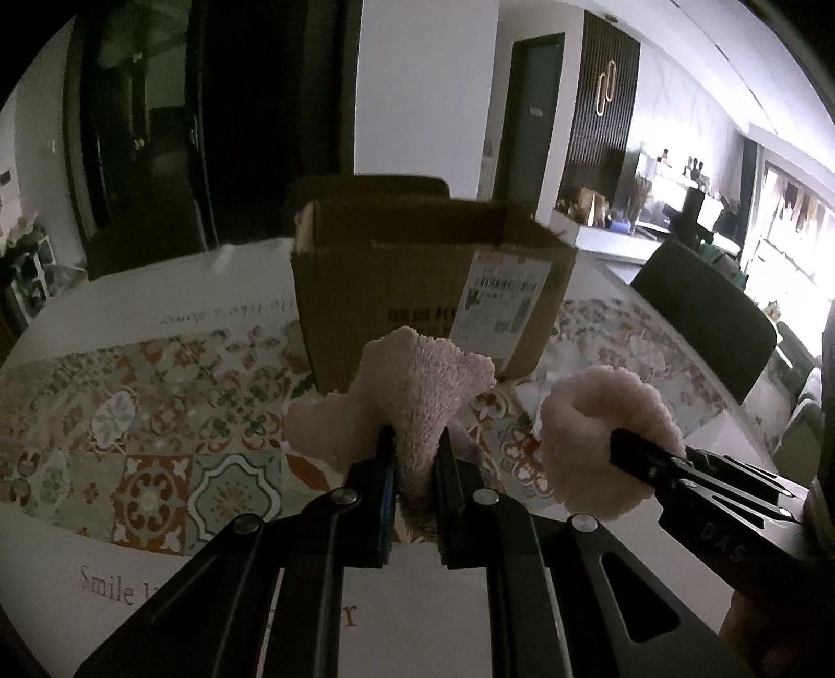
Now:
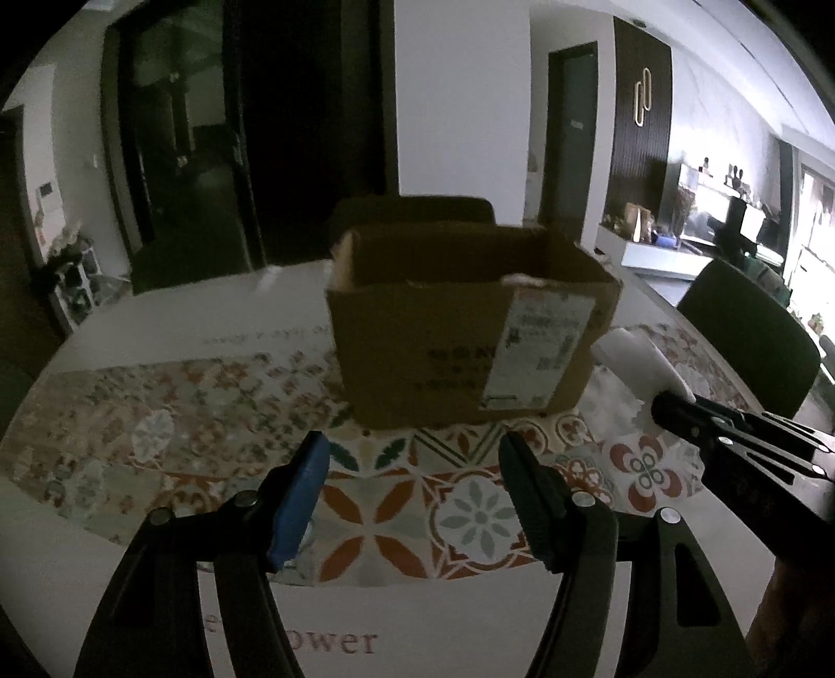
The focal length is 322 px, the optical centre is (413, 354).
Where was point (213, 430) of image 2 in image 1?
[173, 407]
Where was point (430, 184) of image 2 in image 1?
[385, 166]
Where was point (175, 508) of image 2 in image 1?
[141, 491]
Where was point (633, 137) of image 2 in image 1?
[592, 126]
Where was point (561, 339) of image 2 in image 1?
[518, 302]
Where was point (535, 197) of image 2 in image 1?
[488, 181]
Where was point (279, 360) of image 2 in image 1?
[238, 335]
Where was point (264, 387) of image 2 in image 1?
[224, 362]
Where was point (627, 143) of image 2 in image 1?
[585, 131]
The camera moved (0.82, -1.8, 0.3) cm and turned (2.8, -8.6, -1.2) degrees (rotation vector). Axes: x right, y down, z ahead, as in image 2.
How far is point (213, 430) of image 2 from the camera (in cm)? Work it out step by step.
In image 1: (173, 407)
Lens distortion: too large to triangulate
Estimated depth ≈ 30.1 cm
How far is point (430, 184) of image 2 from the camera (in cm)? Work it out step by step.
In image 1: (385, 166)
Lens distortion: too large to triangulate
Estimated depth ≈ 127.8 cm
